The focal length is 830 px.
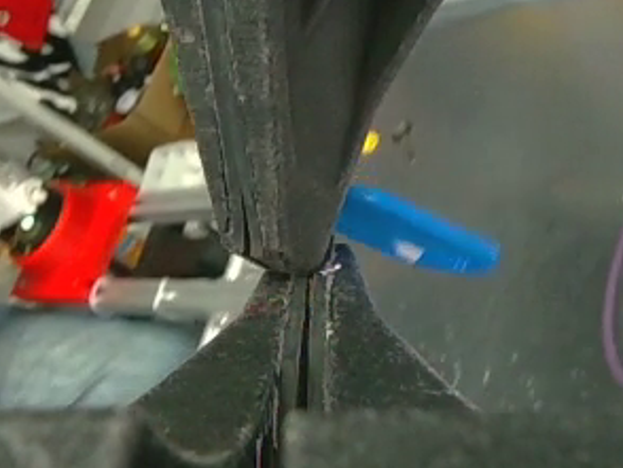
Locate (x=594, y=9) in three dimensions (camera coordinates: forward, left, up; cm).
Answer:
(73.3, -25.9, 20.5)

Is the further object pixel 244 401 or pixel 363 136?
pixel 363 136

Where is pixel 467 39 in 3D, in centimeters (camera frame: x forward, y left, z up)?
(82.2, -15.8, 19.7)

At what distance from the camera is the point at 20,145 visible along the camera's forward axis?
2271 mm

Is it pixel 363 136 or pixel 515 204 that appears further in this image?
pixel 515 204

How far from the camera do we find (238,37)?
107 mm

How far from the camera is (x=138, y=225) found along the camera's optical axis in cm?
102.5

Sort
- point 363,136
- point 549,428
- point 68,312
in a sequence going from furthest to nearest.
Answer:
point 68,312 > point 363,136 > point 549,428

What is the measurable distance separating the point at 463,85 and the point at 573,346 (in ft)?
0.98

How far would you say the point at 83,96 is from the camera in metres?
2.09

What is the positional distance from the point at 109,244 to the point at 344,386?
94.3cm

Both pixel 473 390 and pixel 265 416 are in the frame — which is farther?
pixel 473 390

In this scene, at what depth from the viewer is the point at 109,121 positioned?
216.6 cm

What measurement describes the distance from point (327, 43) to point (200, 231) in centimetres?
83.6

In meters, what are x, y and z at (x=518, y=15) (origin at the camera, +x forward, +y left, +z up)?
(0.792, -0.203, 0.214)

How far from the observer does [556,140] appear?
694mm

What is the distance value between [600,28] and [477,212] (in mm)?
201

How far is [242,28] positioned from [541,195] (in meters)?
0.61

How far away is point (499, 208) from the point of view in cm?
70.1

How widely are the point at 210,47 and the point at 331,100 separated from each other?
21 millimetres

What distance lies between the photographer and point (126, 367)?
3.110 feet

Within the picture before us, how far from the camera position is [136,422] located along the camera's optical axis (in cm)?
4.2

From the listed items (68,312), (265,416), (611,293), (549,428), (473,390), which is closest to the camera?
(549,428)
